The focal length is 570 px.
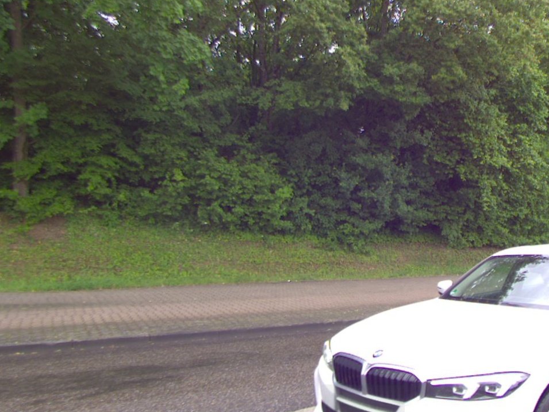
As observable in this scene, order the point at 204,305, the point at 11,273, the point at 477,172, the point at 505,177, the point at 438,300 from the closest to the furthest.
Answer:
1. the point at 438,300
2. the point at 204,305
3. the point at 11,273
4. the point at 477,172
5. the point at 505,177

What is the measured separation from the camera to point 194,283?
1461 cm

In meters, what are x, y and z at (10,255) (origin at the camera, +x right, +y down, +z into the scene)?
(-6.44, 1.21, 15.42)

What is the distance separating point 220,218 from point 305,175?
123 inches

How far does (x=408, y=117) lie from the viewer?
1708 centimetres

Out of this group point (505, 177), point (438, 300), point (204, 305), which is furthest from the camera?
point (505, 177)

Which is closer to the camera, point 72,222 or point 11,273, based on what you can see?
point 11,273

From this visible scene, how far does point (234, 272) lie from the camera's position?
54.1ft

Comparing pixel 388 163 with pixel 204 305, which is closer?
pixel 204 305

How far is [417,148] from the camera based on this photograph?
67.2 feet

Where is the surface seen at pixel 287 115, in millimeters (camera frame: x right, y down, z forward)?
(520, -2972, 19972)

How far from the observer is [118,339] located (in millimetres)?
8476

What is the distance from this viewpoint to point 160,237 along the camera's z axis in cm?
1740

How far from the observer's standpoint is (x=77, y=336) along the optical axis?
27.7ft

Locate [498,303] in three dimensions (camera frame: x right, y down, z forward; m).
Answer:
(1.65, 0.69, 4.00)

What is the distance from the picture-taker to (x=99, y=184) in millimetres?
17068

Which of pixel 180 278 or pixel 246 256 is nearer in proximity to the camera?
pixel 180 278

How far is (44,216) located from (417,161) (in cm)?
1183

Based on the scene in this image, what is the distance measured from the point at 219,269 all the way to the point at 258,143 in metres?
5.57

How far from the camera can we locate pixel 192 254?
55.9 ft

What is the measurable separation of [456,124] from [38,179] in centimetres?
1327

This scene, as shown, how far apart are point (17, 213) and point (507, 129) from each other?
16.3m

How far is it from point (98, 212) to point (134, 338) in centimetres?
951
